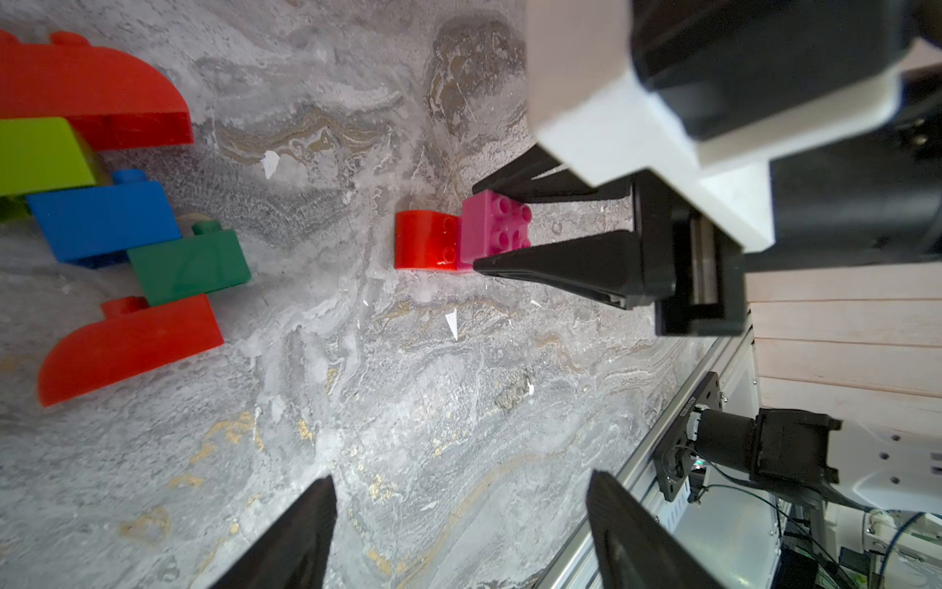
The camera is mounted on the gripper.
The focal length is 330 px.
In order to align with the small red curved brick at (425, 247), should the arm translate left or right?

left

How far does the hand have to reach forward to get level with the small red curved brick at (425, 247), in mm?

115 mm

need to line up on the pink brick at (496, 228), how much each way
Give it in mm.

right: 17 mm and up: 43 mm

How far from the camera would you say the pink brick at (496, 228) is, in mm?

166 mm

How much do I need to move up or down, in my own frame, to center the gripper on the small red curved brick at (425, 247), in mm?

up: 30 mm

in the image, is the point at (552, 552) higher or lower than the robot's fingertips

lower

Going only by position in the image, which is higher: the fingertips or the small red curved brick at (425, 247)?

the small red curved brick at (425, 247)

